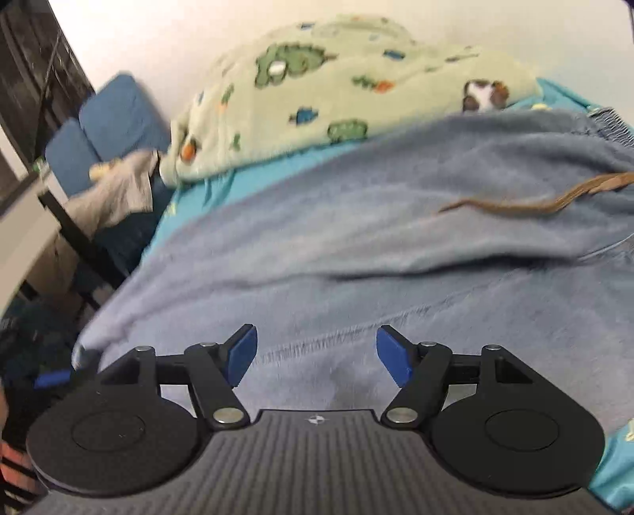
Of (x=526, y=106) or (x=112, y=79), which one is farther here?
(x=112, y=79)

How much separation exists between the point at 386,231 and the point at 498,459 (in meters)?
0.23

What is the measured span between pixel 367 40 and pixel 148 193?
2.540ft

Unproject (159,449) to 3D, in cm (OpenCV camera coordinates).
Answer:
(-3.0, 3.6, 4.1)

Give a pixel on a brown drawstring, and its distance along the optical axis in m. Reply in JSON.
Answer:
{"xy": [536, 208], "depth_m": 0.205}

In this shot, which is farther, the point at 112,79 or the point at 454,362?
the point at 112,79

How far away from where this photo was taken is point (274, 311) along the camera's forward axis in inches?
9.60

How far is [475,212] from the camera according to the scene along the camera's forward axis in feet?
0.80

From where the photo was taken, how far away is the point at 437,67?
47.5 cm

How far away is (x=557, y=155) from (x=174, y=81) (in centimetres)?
127.1

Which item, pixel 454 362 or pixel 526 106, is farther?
pixel 526 106

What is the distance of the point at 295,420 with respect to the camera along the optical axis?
0.06 meters

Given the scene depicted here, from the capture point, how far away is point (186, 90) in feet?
3.23

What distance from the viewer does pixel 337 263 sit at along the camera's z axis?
25.2 centimetres

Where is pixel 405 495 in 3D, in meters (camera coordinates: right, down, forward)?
(0.014, 0.038, 0.035)

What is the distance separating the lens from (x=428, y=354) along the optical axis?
3.40 inches

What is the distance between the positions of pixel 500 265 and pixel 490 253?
0.02m

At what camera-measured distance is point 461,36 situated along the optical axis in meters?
0.76
